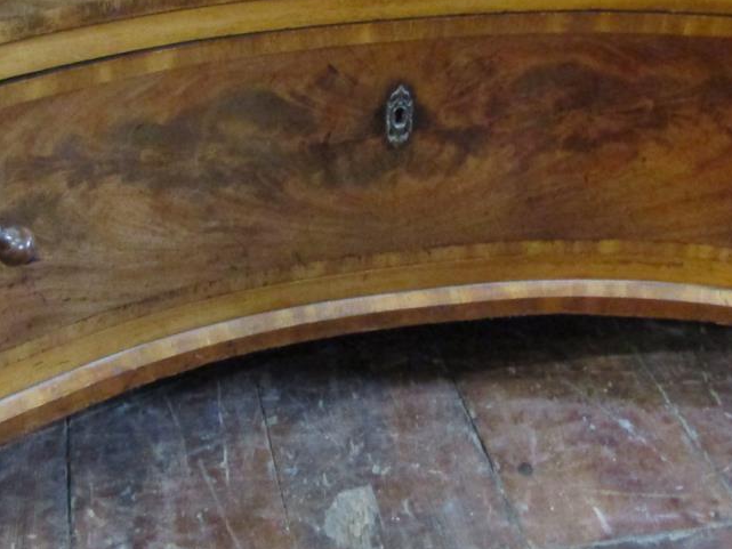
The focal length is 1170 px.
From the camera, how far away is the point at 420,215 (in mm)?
1021

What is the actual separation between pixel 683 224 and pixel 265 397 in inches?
16.7

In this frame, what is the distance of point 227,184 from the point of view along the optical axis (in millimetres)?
938

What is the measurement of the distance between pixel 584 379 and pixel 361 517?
0.97 ft

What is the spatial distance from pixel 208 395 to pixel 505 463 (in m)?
0.29

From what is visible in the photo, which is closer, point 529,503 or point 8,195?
point 8,195

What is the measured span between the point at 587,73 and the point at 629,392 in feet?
1.14

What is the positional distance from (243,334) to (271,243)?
9cm

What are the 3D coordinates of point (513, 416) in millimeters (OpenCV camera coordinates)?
(139, 133, 1128)

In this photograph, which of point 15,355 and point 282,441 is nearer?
point 15,355

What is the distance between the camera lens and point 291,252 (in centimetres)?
100

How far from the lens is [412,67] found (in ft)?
3.07

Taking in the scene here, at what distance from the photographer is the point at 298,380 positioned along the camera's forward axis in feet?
3.81

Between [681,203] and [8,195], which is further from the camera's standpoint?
[681,203]

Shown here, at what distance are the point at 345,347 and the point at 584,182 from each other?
315 mm

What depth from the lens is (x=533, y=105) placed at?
3.22 ft

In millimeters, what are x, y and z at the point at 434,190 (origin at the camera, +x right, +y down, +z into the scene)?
(59, -73, 1008)

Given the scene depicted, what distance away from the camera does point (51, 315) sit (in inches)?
36.4

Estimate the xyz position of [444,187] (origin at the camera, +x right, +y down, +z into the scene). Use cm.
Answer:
(7, -8, 101)

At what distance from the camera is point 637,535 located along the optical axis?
3.30ft

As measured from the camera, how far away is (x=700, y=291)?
1.10 m
